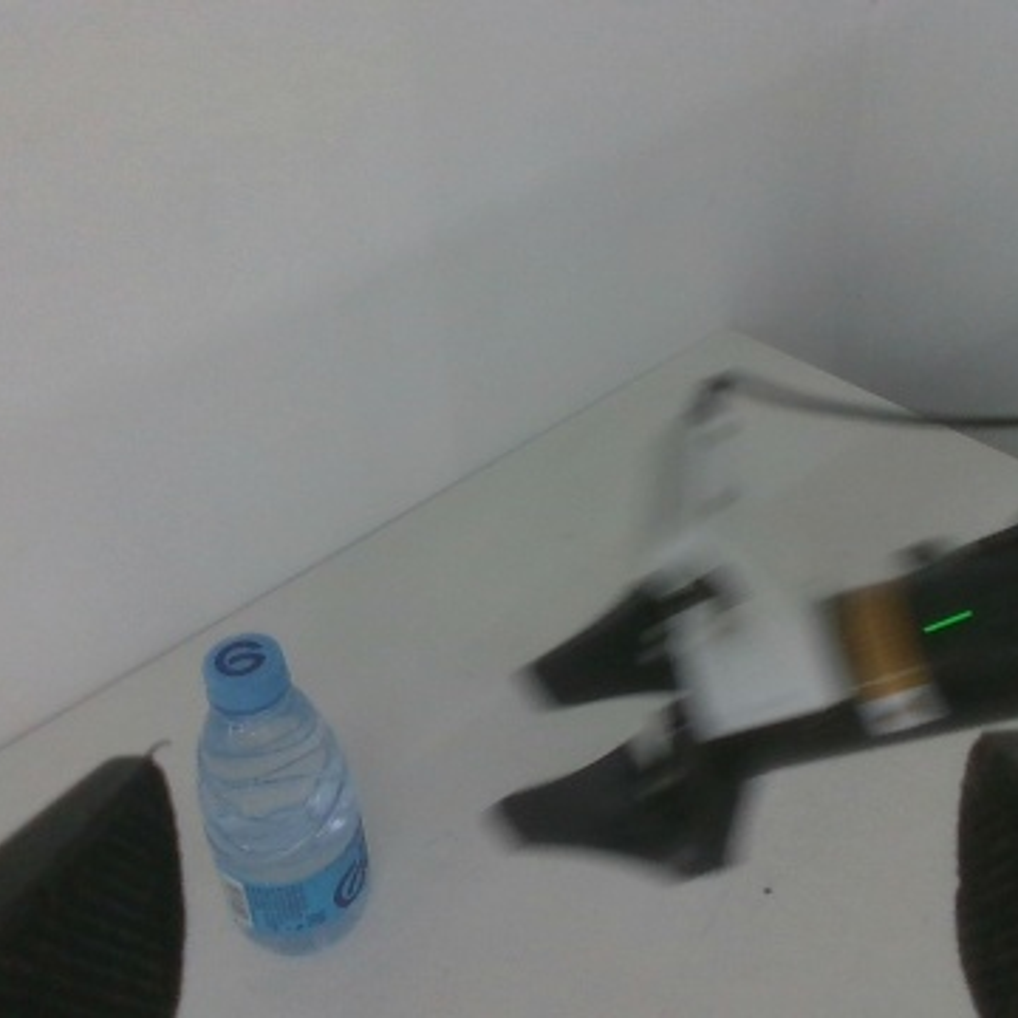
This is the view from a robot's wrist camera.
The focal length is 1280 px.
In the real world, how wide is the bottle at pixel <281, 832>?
5.9 cm

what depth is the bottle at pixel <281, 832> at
50.4 cm

